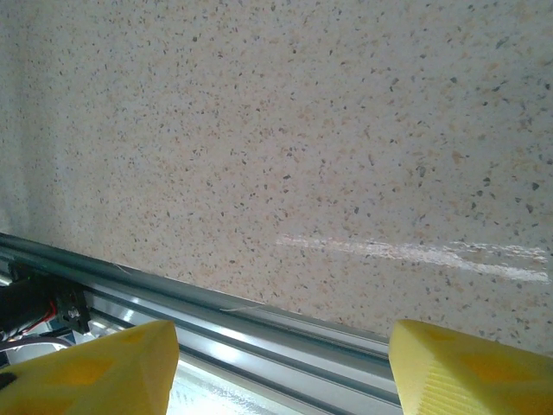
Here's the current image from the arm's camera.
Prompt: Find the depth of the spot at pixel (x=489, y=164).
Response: 15.2 centimetres

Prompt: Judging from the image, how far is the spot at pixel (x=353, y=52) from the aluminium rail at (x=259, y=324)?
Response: 20.4 centimetres

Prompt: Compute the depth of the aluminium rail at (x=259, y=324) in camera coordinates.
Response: 26.9 centimetres

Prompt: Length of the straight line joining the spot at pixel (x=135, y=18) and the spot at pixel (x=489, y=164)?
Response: 25.2 centimetres

